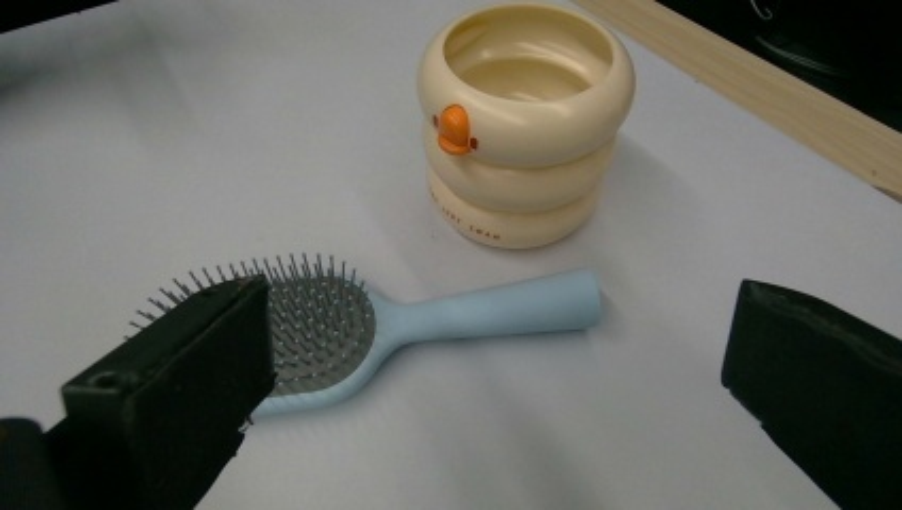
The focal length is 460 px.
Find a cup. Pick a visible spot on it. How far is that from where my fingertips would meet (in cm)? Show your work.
Where the fingertips would meet: pixel (487, 281), depth ≈ 11.2 cm
Cup: pixel (526, 120), depth ≈ 19.3 cm
Forward = object depth − fingertip depth = 19.3 − 11.2 = 8.1 cm
Right of the fingertips ≈ 2.3 cm
Down from the fingertips ≈ -6.3 cm
Distance = √(forward² + right² + down²) = √(8.1² + 2.3² + (-6.3)²) = 10.5 cm
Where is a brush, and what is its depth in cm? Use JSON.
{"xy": [407, 324], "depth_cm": 23.3}
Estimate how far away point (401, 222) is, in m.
0.285
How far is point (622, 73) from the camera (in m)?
0.203
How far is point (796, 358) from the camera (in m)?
0.070
